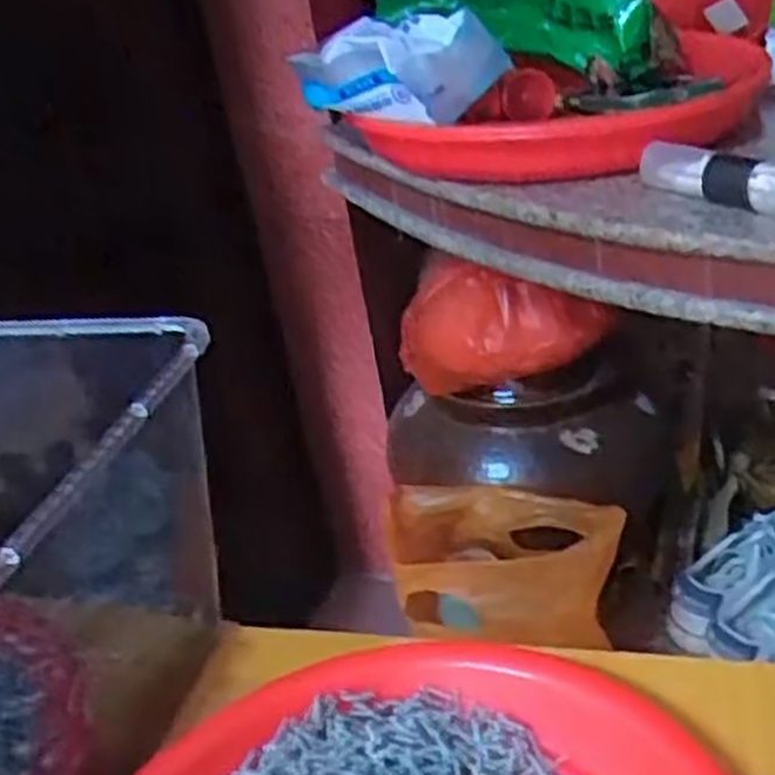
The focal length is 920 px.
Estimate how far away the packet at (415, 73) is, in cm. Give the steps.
Edge pixels: (298, 80), (511, 61)
Actual span ≈ 15.7 cm
Apparent span = √((511 − 298)² + (80 − 61)²) = 214 px
Depth = focal length × actual span ÷ apparent span = 920 × 15.7 ÷ 214 = 67.5 cm
